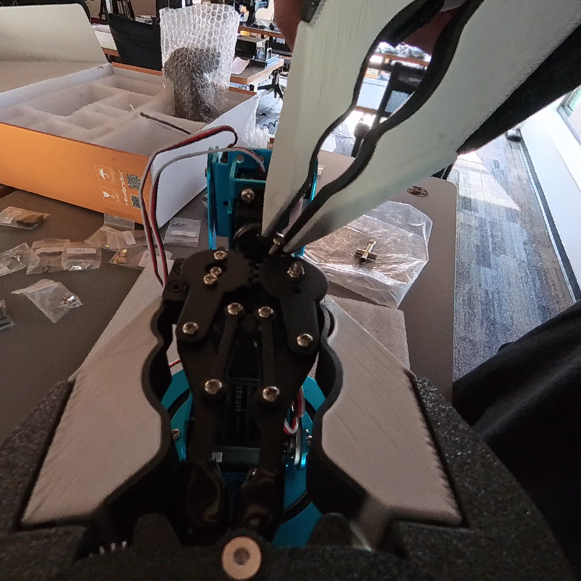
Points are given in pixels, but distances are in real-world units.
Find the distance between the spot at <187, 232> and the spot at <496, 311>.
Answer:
223.2 cm
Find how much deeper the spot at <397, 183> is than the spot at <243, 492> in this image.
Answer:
5.2 cm
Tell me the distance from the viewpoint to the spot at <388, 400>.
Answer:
8.6 cm
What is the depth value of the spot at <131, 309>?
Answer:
32.6 cm
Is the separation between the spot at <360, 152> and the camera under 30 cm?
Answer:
yep
